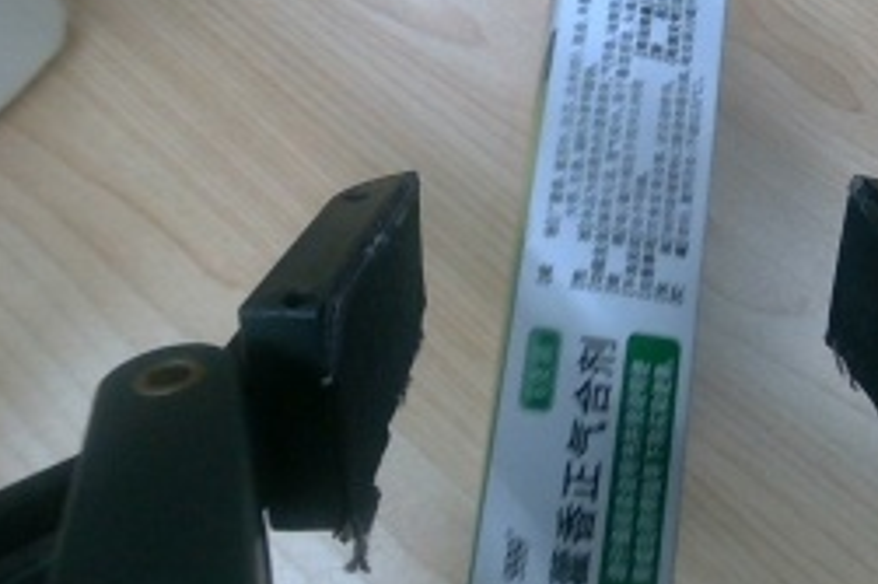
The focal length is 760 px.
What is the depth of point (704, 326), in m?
0.205
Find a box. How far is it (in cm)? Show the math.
Position in the image: (638, 127)
Edges: (528, 188), (708, 214)
Apparent span = sqrt((708 - 528)^2 + (214 - 188)^2) = 182 px
Physical span ≈ 2.7 cm
Distance from the camera = focal length * physical span / apparent span = 760 * 2.7 / 182 = 11.3 cm
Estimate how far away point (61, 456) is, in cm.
18.5
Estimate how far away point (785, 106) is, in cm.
22.1
